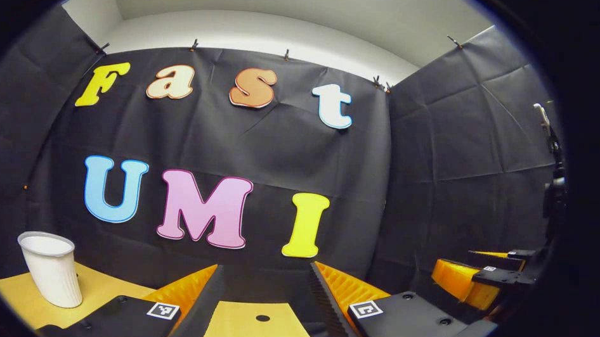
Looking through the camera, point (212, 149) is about 66.3 centimeters away.
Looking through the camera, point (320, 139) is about 82.7 centimeters away.
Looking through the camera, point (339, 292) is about 9.3 centimeters away.
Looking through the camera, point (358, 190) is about 87.5 centimeters away.
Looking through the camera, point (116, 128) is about 53.4 centimeters away.
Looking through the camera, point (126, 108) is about 55.7 centimeters away.
